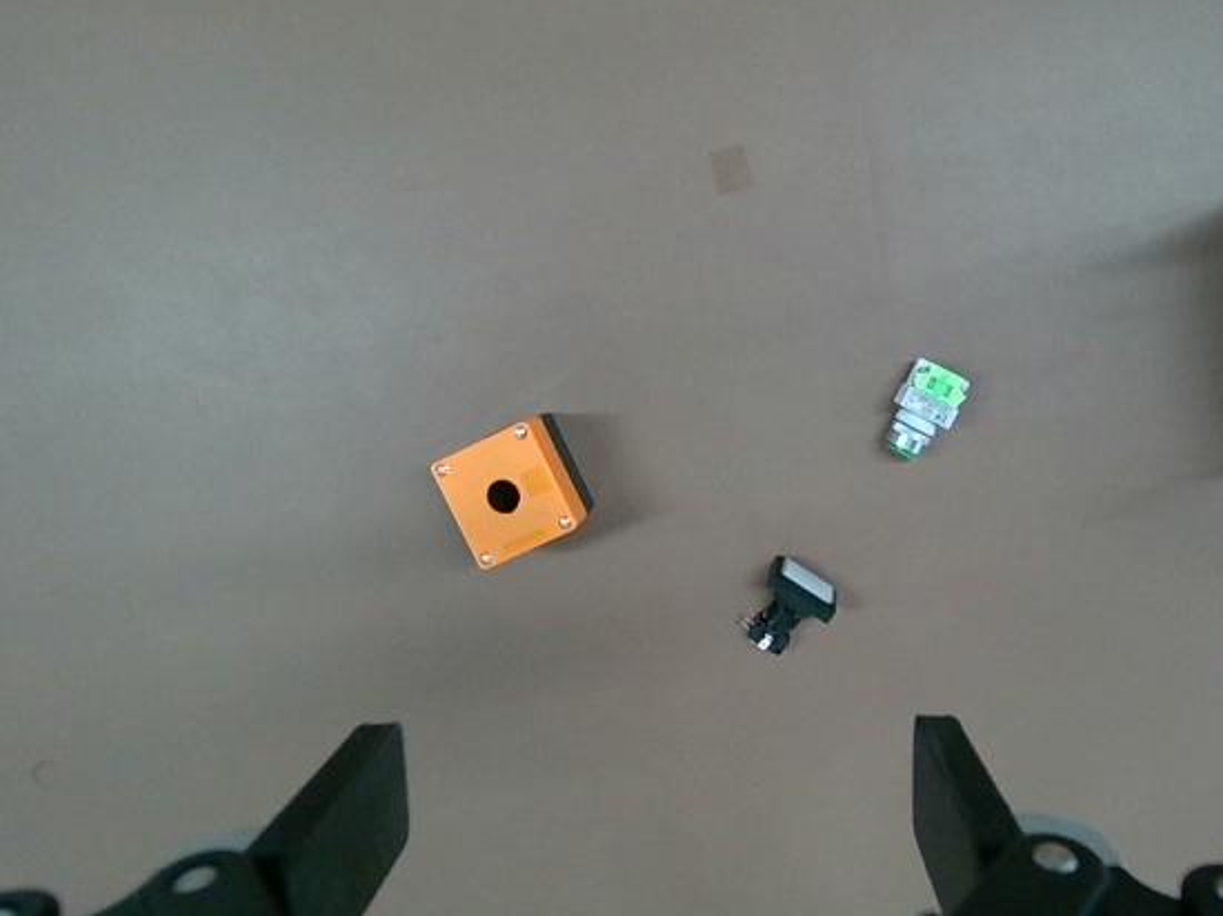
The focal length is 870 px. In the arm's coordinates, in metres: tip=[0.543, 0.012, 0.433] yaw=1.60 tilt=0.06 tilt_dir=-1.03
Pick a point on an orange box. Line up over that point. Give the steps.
Orange box: at (516, 492)
Spot straight below the gripper: (738, 428)
Offset right in the image ≈ -0.142 m
Offset up in the image ≈ -0.032 m
Image right, in the arm's axes = (cos(yaw), sin(yaw)) = (cos(1.60), sin(1.60)) = (-0.029, 1.000)
Image up, in the arm's axes = (-sin(yaw), cos(yaw)) = (-1.000, -0.029)
Move = offset right × image right + offset up × image up = -0.142 × (-0.029, 1.000) + (-0.032) × (-1.000, -0.029) = (0.036, -0.141) m
Target = tip + move = (0.543, 0.012) + (0.036, -0.141) = (0.579, -0.129) m
Distance to move = √(0.036² + (-0.141)²) = 0.146 m
Lined up before moving (within 0.02 m)? 0.146 ≥ 0.02, so no
